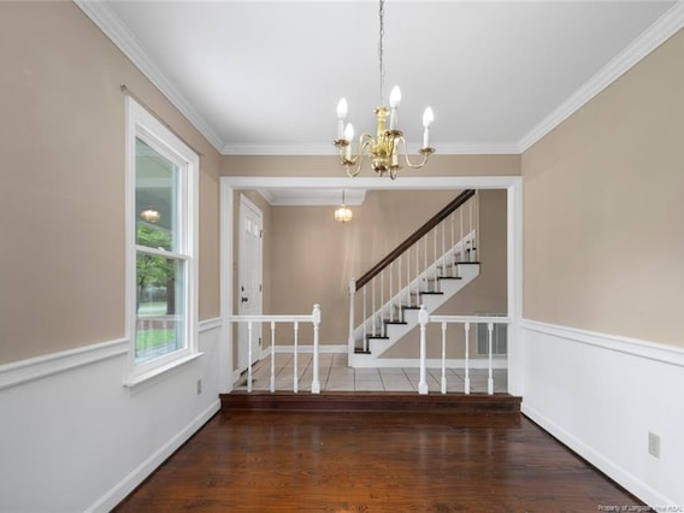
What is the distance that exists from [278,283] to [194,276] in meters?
2.97

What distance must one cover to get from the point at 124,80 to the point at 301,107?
1183mm

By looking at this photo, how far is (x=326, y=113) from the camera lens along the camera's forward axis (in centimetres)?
292

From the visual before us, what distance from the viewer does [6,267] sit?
4.47 feet

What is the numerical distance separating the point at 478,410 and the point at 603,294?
1695 mm

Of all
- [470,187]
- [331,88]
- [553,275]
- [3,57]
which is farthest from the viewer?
[470,187]

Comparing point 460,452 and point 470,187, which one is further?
point 470,187

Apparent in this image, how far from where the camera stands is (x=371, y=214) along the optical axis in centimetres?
584

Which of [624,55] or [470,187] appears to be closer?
[624,55]

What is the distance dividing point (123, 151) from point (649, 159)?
2.89 m

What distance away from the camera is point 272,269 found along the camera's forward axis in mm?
5949

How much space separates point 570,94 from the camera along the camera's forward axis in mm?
2654

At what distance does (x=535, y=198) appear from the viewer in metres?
3.35

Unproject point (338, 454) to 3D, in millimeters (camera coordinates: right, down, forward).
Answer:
(-21, 1397, 2627)

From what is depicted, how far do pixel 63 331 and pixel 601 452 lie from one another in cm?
312

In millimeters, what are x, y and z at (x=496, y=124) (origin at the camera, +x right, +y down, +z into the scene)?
(1319, -1125, 3174)

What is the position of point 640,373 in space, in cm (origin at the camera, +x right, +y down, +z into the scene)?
(166, 65, 207)

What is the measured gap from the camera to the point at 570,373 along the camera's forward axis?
108 inches

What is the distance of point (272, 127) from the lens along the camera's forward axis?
3217 mm

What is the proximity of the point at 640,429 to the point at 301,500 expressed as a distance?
1932 mm

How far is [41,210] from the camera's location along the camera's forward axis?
4.96ft

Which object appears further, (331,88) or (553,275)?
(553,275)

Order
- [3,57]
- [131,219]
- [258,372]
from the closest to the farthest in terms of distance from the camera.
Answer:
[3,57]
[131,219]
[258,372]
